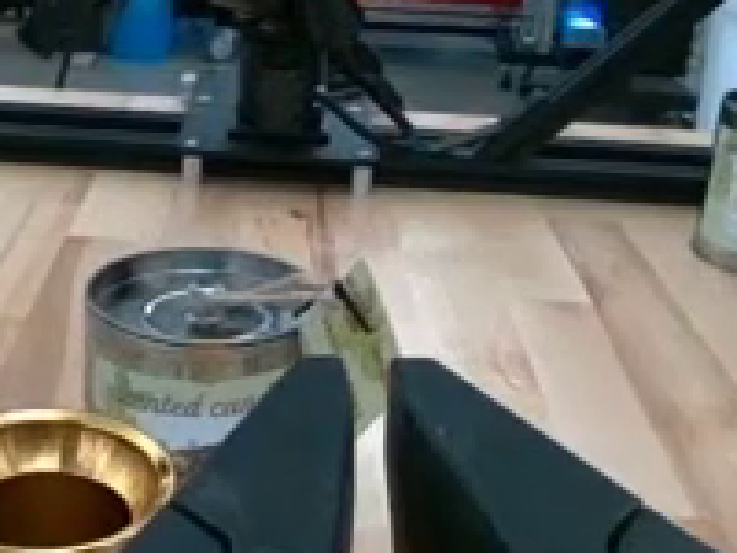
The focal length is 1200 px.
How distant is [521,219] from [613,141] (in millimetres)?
125

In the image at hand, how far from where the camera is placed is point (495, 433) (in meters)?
0.089

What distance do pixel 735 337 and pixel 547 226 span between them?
0.153 meters

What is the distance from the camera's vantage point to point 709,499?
1.516ft

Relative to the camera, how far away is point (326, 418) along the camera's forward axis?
91 millimetres

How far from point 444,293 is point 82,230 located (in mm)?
202

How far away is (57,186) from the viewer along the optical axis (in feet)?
2.321

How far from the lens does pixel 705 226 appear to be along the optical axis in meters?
0.700

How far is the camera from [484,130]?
791 millimetres

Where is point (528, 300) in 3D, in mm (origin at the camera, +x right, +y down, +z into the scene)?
(80, 11, 621)

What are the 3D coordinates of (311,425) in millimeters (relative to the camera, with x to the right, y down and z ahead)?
(-4, 11, 89)

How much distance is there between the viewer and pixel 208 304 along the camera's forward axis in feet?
1.199

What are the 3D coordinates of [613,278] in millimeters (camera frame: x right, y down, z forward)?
(130, 0, 658)

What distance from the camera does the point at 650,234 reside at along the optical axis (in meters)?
0.726

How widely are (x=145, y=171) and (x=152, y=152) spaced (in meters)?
0.014

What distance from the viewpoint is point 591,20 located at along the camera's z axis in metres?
4.398
